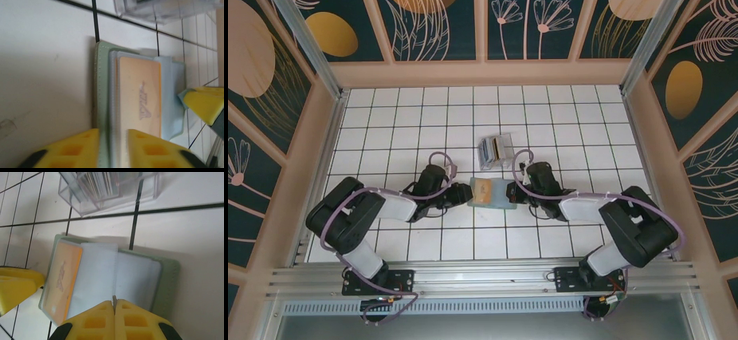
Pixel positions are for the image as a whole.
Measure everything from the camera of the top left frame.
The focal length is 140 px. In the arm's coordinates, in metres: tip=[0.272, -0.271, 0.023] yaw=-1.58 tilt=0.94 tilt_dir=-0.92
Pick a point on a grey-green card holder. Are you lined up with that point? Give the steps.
Grey-green card holder: at (101, 87)
Spot straight below the gripper: (109, 134)
Offset right in the picture: about -0.004 m
Offset up in the picture: about 0.032 m
Picture right, in the arm's axes = (cos(yaw), sin(yaw)) = (cos(-1.58), sin(-1.58)) = (-0.009, -1.000)
Picture up, in the arm's axes = (-sin(yaw), cos(yaw)) = (1.000, -0.009)
Move = offset right * picture right + offset up * picture up = -0.004 * (-0.009, -1.000) + 0.032 * (1.000, -0.009) = (0.032, 0.004) m
New position = tip + move = (0.272, -0.271) + (0.032, 0.004) = (0.304, -0.267) m
Distance to move = sqrt(0.032^2 + 0.004^2) = 0.032 m
Lined up (within 0.02 m)? 0.032 >= 0.02, so no
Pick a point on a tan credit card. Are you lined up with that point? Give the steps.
Tan credit card: at (140, 101)
Spot straight below the gripper: (109, 134)
Offset right in the picture: about 0.029 m
Offset up in the picture: about 0.021 m
Picture right, in the arm's axes = (cos(yaw), sin(yaw)) = (cos(-1.58), sin(-1.58)) = (-0.009, -1.000)
Picture up, in the arm's axes = (-sin(yaw), cos(yaw)) = (1.000, -0.009)
Move = offset right * picture right + offset up * picture up = 0.029 * (-0.009, -1.000) + 0.021 * (1.000, -0.009) = (0.021, -0.029) m
New position = tip + move = (0.272, -0.271) + (0.021, -0.029) = (0.293, -0.300) m
Distance to move = sqrt(0.021^2 + (-0.029)^2) = 0.036 m
Lined up (within 0.02 m)? 0.036 >= 0.02, so no
